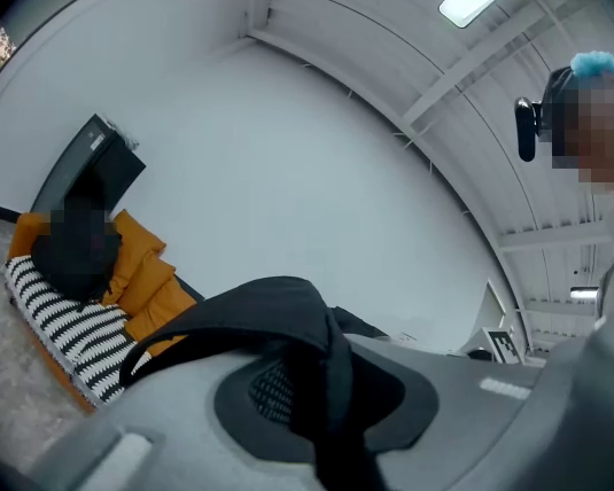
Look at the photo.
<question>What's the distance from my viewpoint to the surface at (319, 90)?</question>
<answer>1.47 m</answer>
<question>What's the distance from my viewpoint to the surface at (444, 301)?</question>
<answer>1.47 m</answer>
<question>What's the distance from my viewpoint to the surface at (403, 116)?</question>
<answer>1.31 m</answer>
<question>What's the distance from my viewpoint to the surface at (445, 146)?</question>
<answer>1.37 m</answer>
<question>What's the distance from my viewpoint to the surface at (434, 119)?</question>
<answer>1.25 m</answer>
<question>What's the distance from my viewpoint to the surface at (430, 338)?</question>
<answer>1.37 m</answer>
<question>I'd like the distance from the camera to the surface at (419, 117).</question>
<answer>1.27 m</answer>
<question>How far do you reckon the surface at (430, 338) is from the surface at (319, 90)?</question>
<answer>2.85 m</answer>
